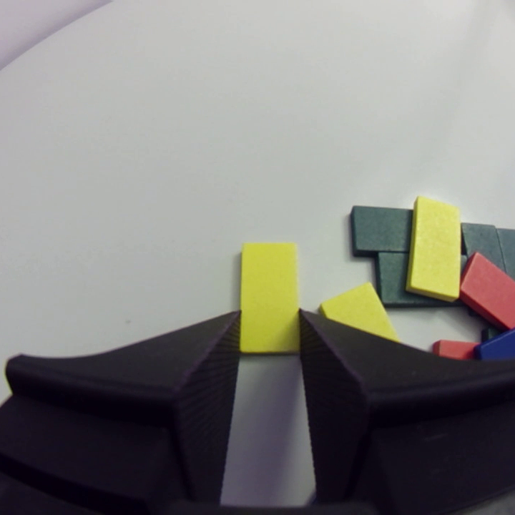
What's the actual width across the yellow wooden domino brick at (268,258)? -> about 0.023 meters
